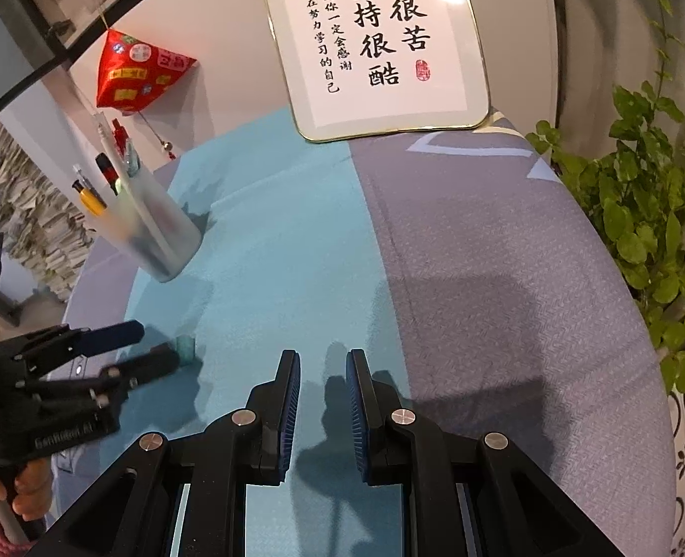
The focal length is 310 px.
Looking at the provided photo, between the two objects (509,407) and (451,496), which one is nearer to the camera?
(451,496)

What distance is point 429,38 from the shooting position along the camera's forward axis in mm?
200

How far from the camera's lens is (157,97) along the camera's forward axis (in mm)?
454

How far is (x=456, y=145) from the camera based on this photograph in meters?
0.233

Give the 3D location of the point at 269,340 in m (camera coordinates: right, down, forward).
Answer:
(-0.046, 0.039, 0.187)

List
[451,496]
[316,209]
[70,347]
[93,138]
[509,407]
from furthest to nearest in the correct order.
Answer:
[93,138], [316,209], [70,347], [509,407], [451,496]

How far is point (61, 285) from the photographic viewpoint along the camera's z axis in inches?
42.36

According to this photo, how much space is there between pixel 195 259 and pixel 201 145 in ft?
0.854

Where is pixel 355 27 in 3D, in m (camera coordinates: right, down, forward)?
(0.017, -0.229, 0.212)

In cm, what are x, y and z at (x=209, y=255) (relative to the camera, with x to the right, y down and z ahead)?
(-11.7, -2.0, 25.3)

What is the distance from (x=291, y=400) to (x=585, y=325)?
15.5cm

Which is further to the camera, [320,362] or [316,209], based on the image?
[316,209]

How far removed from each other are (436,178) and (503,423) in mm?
174

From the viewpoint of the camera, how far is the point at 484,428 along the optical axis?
12.2 cm

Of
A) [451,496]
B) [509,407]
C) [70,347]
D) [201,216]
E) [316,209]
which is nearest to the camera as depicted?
[451,496]

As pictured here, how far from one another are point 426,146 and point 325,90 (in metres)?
0.112

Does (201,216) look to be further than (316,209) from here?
Yes

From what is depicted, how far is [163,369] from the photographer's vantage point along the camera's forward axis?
16.3 cm

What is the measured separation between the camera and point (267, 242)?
0.777ft

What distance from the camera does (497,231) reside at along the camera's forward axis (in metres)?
0.179

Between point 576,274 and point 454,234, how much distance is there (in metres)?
0.085

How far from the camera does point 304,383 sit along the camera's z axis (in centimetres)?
16.5

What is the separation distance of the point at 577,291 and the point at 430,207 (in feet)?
0.376
